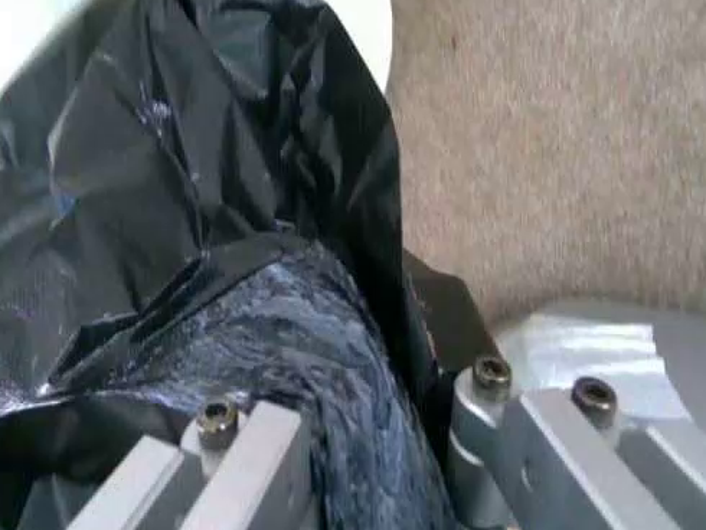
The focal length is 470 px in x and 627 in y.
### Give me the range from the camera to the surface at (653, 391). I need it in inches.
10.5

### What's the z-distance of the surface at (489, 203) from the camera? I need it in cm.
40.0

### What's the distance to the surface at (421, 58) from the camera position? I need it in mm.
393

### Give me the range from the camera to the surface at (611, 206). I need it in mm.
370

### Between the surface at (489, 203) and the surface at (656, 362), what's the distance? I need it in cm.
15.5

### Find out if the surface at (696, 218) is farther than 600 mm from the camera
no

